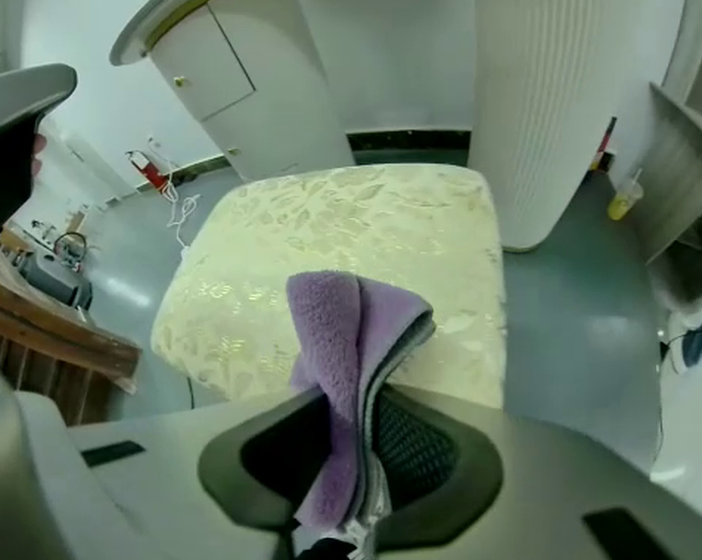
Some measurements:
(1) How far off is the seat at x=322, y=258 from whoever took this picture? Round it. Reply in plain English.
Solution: Somewhere near 0.16 m.
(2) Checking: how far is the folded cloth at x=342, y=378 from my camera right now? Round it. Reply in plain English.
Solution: 0.09 m or so.
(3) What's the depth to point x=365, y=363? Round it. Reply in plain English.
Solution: Depth: 0.10 m.
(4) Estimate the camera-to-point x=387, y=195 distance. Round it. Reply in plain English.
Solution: About 0.18 m from the camera.
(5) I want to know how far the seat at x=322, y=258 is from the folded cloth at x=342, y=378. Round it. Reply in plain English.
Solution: Somewhere around 0.09 m.
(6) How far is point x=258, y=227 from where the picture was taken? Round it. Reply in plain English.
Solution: Close to 0.21 m.
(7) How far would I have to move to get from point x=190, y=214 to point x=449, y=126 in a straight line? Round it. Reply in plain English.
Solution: I get 1.45 m.
